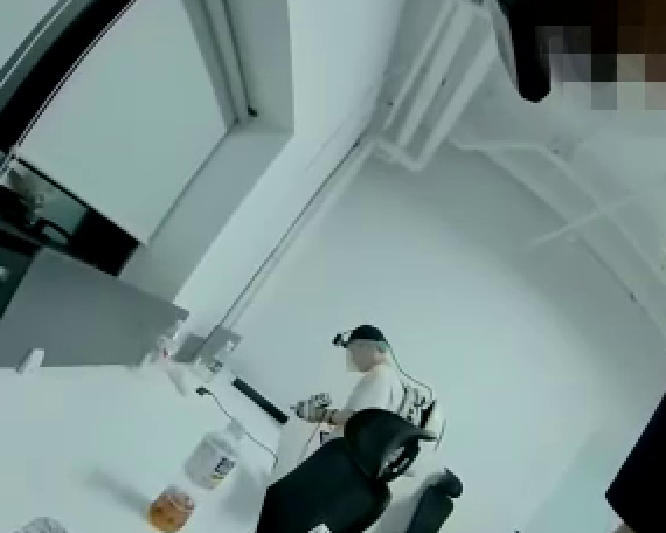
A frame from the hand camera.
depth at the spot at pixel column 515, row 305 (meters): 2.83
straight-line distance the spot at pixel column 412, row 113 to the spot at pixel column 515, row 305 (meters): 1.57
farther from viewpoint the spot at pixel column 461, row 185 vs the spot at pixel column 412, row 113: spot at pixel column 461, row 185
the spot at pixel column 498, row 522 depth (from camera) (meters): 2.44
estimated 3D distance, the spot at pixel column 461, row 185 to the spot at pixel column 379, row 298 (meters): 1.14
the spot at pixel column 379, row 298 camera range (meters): 2.67
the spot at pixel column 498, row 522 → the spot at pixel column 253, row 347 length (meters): 2.48
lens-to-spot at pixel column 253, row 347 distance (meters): 2.46
